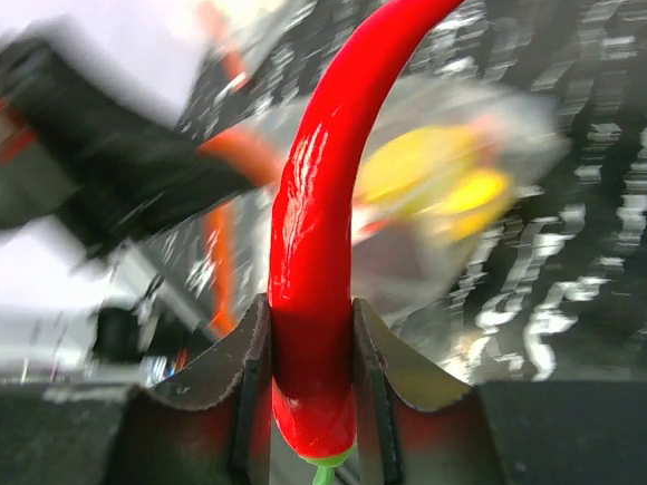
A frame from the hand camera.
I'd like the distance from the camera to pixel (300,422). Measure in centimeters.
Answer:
Around 12.6 centimeters
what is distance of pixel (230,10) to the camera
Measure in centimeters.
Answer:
Around 73.3 centimeters
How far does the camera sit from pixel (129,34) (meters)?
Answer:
Around 0.734 meters
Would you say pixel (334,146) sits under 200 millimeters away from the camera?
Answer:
Yes
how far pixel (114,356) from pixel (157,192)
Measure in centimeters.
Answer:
Around 43.2 centimeters
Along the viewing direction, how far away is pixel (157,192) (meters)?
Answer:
Around 0.224 meters
